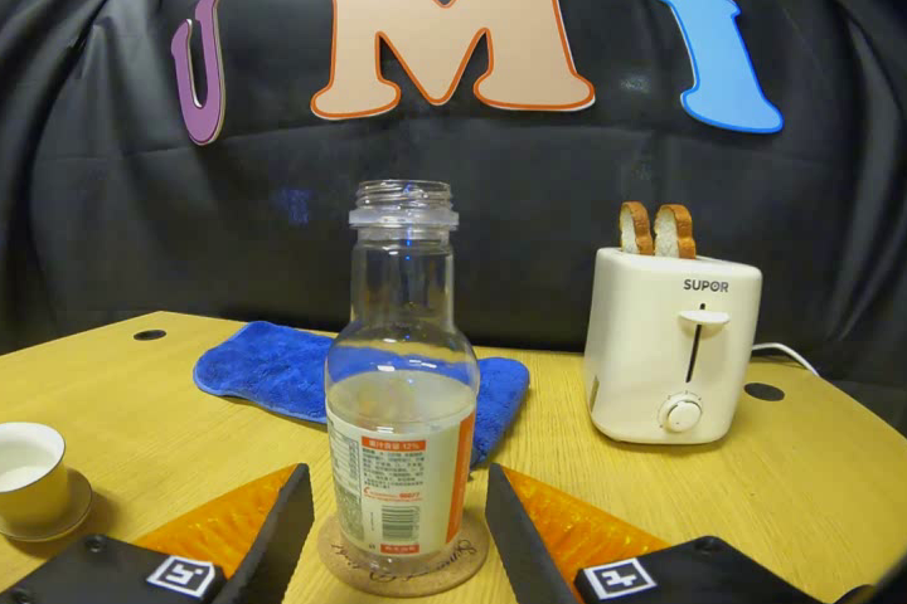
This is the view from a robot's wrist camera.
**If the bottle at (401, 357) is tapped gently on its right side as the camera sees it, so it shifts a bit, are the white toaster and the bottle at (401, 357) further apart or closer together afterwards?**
Further apart

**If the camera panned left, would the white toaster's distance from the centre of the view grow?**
Yes

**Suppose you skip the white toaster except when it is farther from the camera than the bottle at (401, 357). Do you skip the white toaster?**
No

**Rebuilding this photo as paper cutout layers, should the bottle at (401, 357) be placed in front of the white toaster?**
Yes

